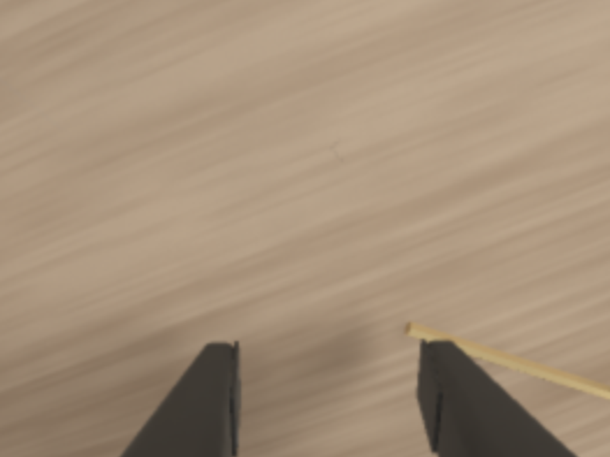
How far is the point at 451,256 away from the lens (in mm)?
167

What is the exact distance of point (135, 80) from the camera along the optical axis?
0.150 meters

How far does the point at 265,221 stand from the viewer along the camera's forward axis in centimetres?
16.2

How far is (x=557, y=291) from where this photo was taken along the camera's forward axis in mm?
172

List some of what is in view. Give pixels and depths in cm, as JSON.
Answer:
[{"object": "hex key", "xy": [557, 374], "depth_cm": 17.7}]

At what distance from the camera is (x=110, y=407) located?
6.96 inches
